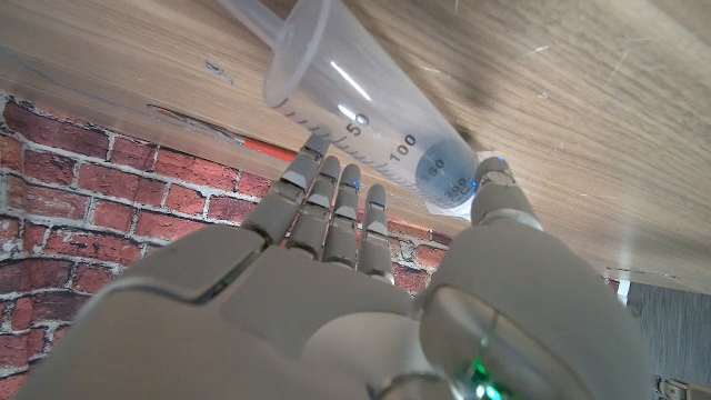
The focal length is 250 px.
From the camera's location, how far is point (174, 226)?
0.599m

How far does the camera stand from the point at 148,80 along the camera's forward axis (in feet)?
0.780

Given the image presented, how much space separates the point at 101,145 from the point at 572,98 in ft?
2.766

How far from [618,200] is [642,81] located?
0.165 metres

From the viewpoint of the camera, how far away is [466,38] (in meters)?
0.105

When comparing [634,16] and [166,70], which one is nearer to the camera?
[634,16]

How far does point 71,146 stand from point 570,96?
874 mm

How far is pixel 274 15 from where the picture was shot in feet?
0.380

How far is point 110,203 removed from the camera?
58.1 cm

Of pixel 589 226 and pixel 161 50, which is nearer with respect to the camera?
pixel 161 50

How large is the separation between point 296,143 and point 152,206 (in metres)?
0.517

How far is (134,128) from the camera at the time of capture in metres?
0.478

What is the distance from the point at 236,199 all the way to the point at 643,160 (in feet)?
2.286

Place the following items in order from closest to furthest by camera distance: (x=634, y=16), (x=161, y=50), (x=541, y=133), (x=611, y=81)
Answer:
1. (x=634, y=16)
2. (x=611, y=81)
3. (x=541, y=133)
4. (x=161, y=50)

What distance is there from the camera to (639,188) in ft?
0.620

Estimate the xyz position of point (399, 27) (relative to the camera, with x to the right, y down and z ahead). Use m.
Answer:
(0.017, -0.073, 0.108)

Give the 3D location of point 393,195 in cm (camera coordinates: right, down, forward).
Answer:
(6.0, -2.2, 43.6)

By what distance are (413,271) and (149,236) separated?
0.672 m

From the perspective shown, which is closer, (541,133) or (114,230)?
(541,133)

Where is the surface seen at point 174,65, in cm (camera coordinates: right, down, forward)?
(-14.6, -10.5, 19.4)

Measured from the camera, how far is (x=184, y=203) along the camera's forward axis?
0.602 m

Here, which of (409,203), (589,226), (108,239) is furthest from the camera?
(108,239)

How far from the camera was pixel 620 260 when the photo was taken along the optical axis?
18.29 inches
